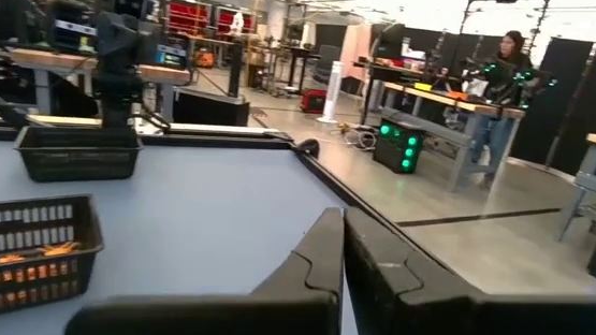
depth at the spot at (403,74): 395.6 cm.
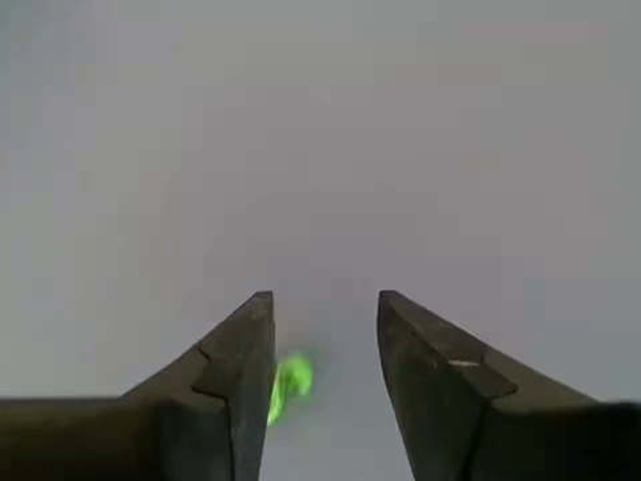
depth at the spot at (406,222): 15.7 cm.
